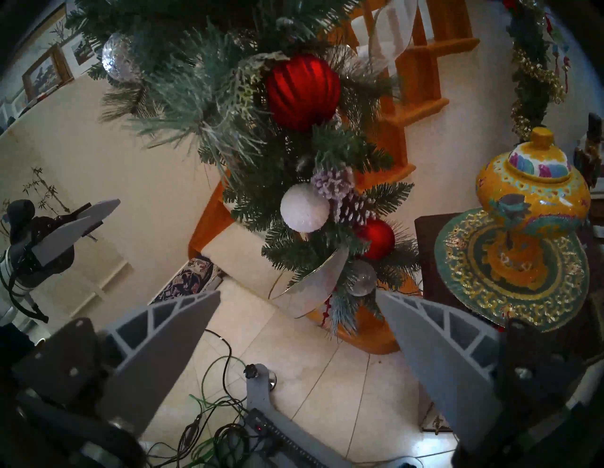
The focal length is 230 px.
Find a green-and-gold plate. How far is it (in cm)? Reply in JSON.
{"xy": [472, 285], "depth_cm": 30.3}
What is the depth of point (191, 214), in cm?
160.8
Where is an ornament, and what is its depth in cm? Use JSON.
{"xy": [303, 85], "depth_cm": 19.8}
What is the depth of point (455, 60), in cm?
64.0
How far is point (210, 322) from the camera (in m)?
1.353
